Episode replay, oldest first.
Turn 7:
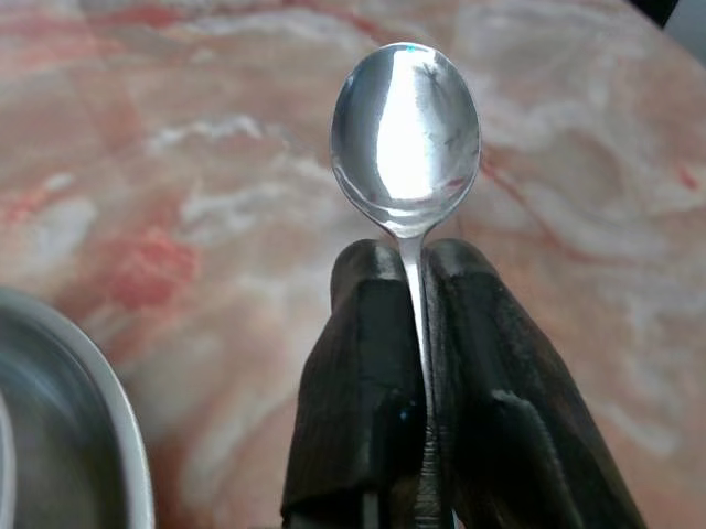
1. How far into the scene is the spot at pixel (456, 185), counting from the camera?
Its depth is about 0.118 metres.
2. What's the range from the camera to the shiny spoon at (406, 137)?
Looks like 0.116 metres.
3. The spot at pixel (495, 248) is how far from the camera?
It's about 0.192 metres away.
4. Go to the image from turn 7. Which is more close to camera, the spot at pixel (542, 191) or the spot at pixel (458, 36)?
The spot at pixel (542, 191).
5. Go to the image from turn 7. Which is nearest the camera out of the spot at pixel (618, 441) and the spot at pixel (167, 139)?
That would be the spot at pixel (618, 441).
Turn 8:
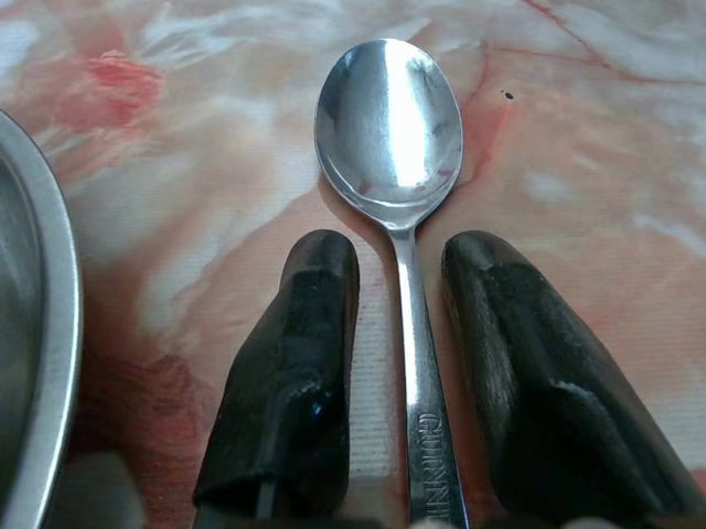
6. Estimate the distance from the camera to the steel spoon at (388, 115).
Somewhere near 0.128 metres.
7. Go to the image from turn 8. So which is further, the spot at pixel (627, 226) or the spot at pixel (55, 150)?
That would be the spot at pixel (55, 150).
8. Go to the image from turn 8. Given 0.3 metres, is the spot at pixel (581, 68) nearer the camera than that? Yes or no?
yes
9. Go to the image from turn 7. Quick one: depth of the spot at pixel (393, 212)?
The camera is 0.116 metres from the spot at pixel (393, 212).
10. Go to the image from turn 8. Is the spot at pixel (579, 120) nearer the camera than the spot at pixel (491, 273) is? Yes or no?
no
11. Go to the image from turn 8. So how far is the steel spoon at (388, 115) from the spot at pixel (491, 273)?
I get 0.065 metres.
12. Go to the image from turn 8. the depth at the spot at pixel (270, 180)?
Depth: 0.127 metres.
